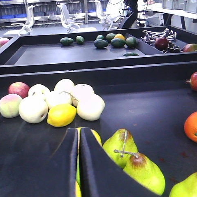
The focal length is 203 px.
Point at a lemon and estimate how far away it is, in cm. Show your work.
Position in the image: (61, 115)
Opposite edges: (47, 115), (75, 115)
Span in the image = 75 − 47 = 28 px
Actual span ≈ 8.3 cm
Depth = focal length × actual span / span in the image = 203 × 8.3 / 28 = 60.2 cm
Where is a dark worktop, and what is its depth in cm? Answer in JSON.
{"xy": [144, 111], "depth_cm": 65.2}
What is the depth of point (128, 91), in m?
0.783
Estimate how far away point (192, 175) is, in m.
0.329
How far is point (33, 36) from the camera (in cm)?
158.2
